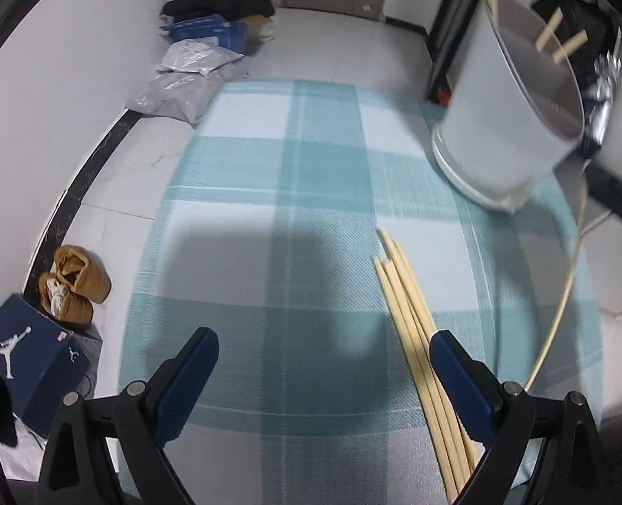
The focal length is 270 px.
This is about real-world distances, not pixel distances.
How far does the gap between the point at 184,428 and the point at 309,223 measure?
0.15 m

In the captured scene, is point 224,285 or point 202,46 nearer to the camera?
point 224,285

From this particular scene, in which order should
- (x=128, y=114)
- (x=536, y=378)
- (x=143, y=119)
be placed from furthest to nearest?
(x=143, y=119) → (x=128, y=114) → (x=536, y=378)

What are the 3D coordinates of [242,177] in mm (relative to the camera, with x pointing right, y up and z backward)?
(-51, 56, -188)

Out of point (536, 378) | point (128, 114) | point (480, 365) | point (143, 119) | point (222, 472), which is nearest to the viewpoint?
point (480, 365)

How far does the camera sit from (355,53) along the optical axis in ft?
3.75

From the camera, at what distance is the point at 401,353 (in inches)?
5.65

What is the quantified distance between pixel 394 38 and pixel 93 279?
2.09m

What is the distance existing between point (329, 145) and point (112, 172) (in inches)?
34.23

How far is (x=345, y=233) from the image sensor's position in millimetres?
175

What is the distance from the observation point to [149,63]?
2.374 ft

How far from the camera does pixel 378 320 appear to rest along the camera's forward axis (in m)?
0.15

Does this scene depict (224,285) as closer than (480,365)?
No

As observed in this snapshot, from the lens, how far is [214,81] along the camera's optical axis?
76.1cm

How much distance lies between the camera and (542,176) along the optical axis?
0.472ft

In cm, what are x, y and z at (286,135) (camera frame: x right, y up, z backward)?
(-2.1, 10.0, -21.2)

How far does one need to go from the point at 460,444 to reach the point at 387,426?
52 mm

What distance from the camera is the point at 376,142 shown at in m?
0.22

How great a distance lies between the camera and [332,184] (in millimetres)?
193

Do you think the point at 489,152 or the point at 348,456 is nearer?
the point at 348,456

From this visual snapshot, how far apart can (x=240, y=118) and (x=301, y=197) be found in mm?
108

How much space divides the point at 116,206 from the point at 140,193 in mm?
92

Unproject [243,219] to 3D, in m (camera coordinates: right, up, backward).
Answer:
(-0.045, 0.022, -0.173)
